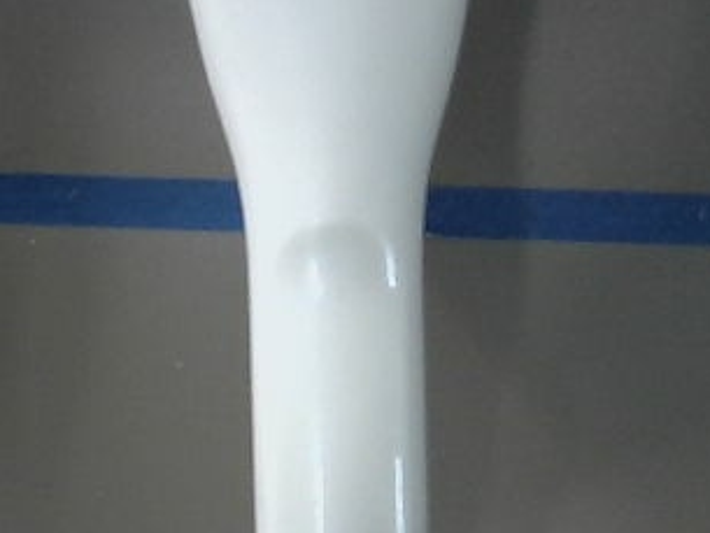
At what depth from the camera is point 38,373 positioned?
0.669 ft

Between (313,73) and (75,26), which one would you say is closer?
(313,73)

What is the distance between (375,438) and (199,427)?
0.256ft

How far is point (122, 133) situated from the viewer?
0.19 metres

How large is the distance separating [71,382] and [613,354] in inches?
4.15

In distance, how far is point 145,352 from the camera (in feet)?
0.67

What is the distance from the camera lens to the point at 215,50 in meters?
0.15

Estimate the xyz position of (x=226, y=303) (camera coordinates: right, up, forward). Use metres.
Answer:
(-0.024, -0.007, 0.203)

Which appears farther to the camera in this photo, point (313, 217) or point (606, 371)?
point (606, 371)

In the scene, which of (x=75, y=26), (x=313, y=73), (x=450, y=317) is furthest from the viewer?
(x=450, y=317)

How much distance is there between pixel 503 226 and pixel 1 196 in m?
0.09

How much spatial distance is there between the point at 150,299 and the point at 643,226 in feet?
0.31

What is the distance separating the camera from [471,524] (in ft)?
0.72

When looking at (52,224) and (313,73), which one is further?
(52,224)

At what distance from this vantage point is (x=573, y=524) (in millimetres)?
223

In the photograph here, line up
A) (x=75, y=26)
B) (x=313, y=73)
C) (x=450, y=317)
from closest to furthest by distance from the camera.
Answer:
(x=313, y=73) < (x=75, y=26) < (x=450, y=317)

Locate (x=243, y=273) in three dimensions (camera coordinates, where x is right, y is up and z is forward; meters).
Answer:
(-0.021, -0.001, 0.202)

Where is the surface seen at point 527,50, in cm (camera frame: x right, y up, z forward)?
(3.0, 3.8, 19.5)

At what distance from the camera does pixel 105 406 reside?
207 mm

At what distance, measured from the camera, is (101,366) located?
20.5cm

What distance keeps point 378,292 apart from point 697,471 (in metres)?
0.11

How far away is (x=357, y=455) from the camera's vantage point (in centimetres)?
13.9
